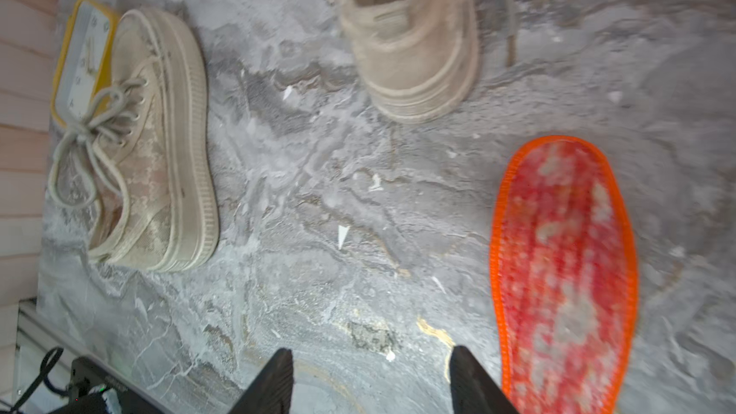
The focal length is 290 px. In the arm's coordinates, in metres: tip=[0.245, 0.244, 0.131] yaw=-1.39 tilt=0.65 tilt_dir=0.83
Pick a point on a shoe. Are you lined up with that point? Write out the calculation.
Shoe: pixel (135, 150)
Where the gripper would land if lowered straight down: (445, 284)
Gap right in the image ≈ -0.254 m
Gap up in the image ≈ 0.096 m
Image right, in the arm's axes = (cos(yaw), sin(yaw)) = (cos(-1.39), sin(-1.39)) = (0.180, -0.984)
Image up, in the arm's axes = (-sin(yaw), cos(yaw)) = (0.984, 0.180)
Move = gap right * image right + gap up * image up = -0.254 * (0.180, -0.984) + 0.096 * (0.984, 0.180) = (0.049, 0.267) m
Goal = tip + move = (0.245, 0.244) + (0.049, 0.267) = (0.294, 0.511) m
Length of the move = sqrt(0.049^2 + 0.267^2) = 0.271 m
Lined up (within 0.02 m)? 0.271 >= 0.02, so no
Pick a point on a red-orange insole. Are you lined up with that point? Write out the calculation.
Red-orange insole: pixel (561, 250)
Where the gripper would land if lowered straight down: (445, 284)
Gap right in the image ≈ 0.070 m
Gap up in the image ≈ 0.028 m
Image right, in the arm's axes = (cos(yaw), sin(yaw)) = (cos(-1.39), sin(-1.39)) = (0.180, -0.984)
Image up, in the arm's axes = (-sin(yaw), cos(yaw)) = (0.984, 0.180)
Move = gap right * image right + gap up * image up = 0.070 * (0.180, -0.984) + 0.028 * (0.984, 0.180) = (0.040, -0.064) m
Goal = tip + move = (0.245, 0.244) + (0.040, -0.064) = (0.285, 0.180) m
Length of the move = sqrt(0.040^2 + (-0.064)^2) = 0.075 m
Lined up (within 0.02 m)? 0.075 >= 0.02, so no
